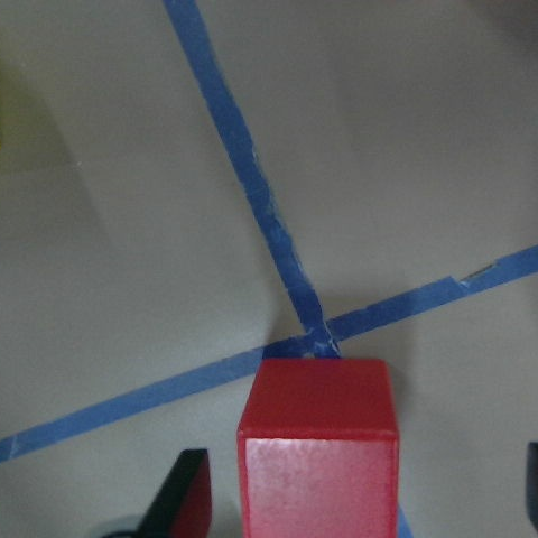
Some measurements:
### Tell me the sideways distance I'd have to cover to line up with the red block. [cm] Leave out the unit. Count right as positive.
-1.4

